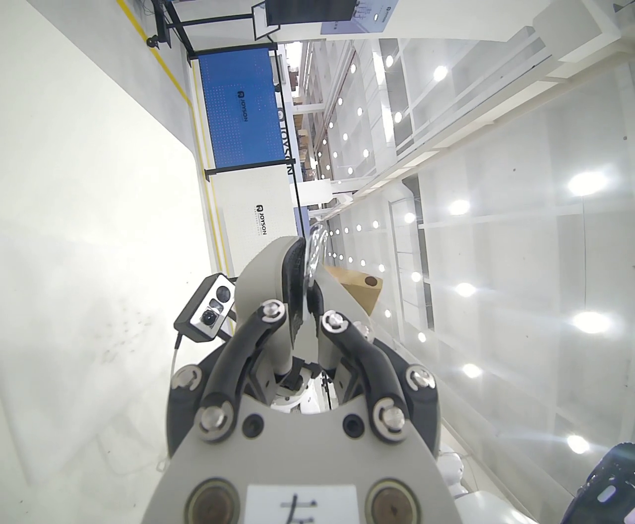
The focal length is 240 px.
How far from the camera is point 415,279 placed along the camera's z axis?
29.301 ft

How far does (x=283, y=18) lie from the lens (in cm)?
198.5

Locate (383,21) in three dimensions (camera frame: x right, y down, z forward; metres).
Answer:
(0.911, -2.915, 2.663)

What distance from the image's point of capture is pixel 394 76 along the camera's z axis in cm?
783.9

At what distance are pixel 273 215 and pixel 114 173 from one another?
2885 mm

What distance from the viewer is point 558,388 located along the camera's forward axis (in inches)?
214.23

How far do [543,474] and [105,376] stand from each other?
10155mm

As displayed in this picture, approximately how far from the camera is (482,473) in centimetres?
714.5

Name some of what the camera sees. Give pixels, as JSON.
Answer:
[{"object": "shackle", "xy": [316, 246]}]

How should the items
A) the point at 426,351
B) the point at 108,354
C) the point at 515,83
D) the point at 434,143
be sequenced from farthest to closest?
the point at 426,351
the point at 434,143
the point at 515,83
the point at 108,354

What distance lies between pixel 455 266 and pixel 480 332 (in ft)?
7.097

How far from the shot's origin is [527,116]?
5186mm

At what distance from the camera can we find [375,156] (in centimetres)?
876.1

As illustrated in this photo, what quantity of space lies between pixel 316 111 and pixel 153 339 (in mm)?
10917

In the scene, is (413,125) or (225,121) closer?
(225,121)

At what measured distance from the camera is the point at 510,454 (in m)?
6.588

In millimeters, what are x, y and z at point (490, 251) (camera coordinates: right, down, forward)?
(5218, -323, 6587)

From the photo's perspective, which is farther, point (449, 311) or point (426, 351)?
point (426, 351)
